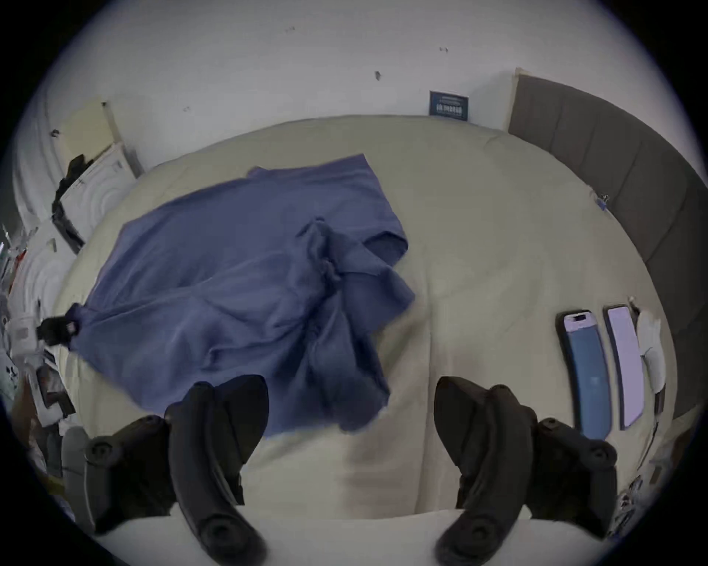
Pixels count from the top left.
The point at 443,280 vs the point at 331,114: is the first one nearer the camera? Reply YES or NO. Answer: YES
Measure the point at 318,413 to the point at 356,431, straight line. Answer: Close to 1.6 in.
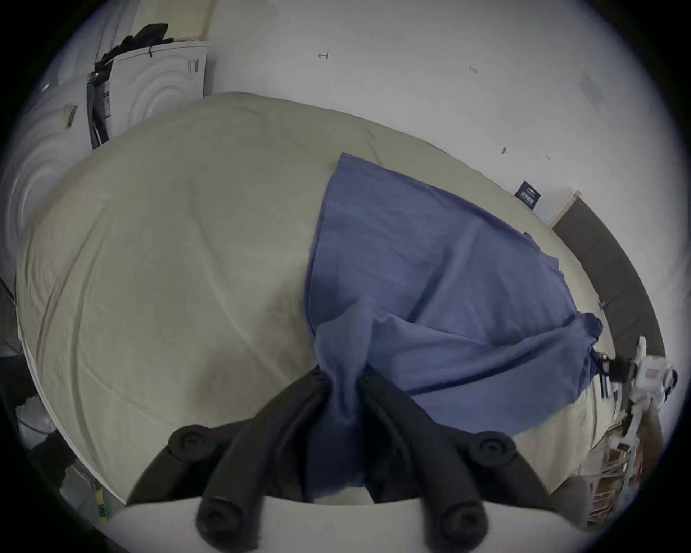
The point at 287,211 vs the point at 310,129: is the first one nearer the camera? Reply YES or NO. Answer: YES
Measure the point at 350,164 to the point at 313,247, straight line. Answer: Close to 7.0 in.
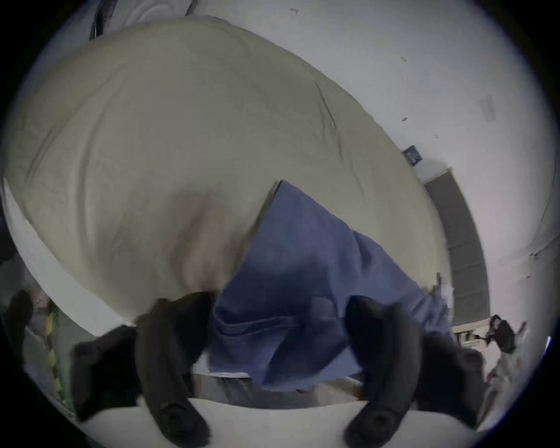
The point at 254,145 vs the point at 182,239: is the first one nearer the camera? Reply YES or NO. Answer: NO
Measure the point at 254,145 to the point at 182,239, straight line. Answer: Close to 4.7 in.
